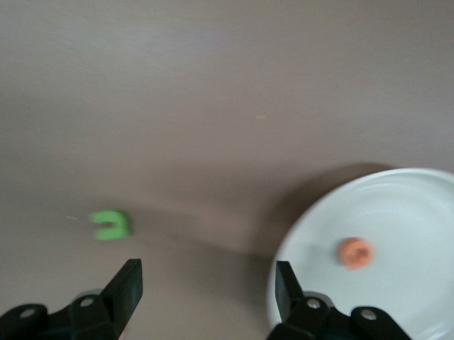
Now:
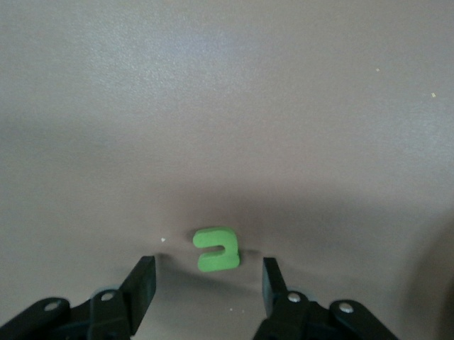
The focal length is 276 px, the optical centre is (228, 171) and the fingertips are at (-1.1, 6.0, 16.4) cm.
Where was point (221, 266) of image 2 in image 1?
[112, 236]
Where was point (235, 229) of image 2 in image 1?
[125, 210]
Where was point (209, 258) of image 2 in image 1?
[102, 230]
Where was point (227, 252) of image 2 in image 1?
[117, 227]
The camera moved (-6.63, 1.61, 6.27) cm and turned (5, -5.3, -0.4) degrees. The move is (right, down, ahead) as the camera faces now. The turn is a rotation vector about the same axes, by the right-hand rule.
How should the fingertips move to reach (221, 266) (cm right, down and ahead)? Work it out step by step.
In image 1: (112, 236)
Lens distortion: small
Without the rotation = (112, 236) rotated by (-5, 5.3, 0.4) degrees = (138, 259)
Disparity in x = 138 - 221 = -83 px
Pixels from centre = 138 - 228 = -90 px
Depth = (focal length × move right - pixels from centre × move ahead) / disparity = (276 × (-6.63) - (-90) × 6.27) / (-83) = (-1829.88 - (-564.3)) / (-83) = -1265.58 / (-83) = 15.2 cm
Right of the camera = (x - centre x) × depth / focal length = (221 - 228) × 15.2 / 276 = -0.4 cm
Down from the camera = (y - centre y) × depth / focal length = (266 - 171) × 15.2 / 276 = 5.2 cm
From the fingertips = (right, down, depth) - fingertips = (-0.4, 5.2, 15.2) - (-1.1, 6.0, 16.4) = (0.7, -0.8, -1.2) cm
Would the fingertips close on that exact spot? yes
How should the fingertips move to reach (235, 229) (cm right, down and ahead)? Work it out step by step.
In image 1: (125, 210)
Lens distortion: small
Without the rotation = (125, 210) rotated by (-5, 5.3, 0.4) degrees = (151, 233)
Disparity in x = 151 - 235 = -84 px
Pixels from centre = 151 - 228 = -77 px
Depth = (focal length × move right - pixels from centre × move ahead) / disparity = (276 × (-6.63) - (-77) × 6.27) / (-84) = (-1829.88 - (-482.79)) / (-84) = -1347.09 / (-84) = 16.0 cm
Right of the camera = (x - centre x) × depth / focal length = (235 - 228) × 16.0 / 276 = 0.4 cm
Down from the camera = (y - centre y) × depth / focal length = (229 - 171) × 16.0 / 276 = 3.4 cm
From the fingertips = (right, down, depth) - fingertips = (0.4, 3.4, 16.0) - (-1.1, 6.0, 16.4) = (1.5, -2.6, -0.4) cm
Would the fingertips close on that exact spot? no
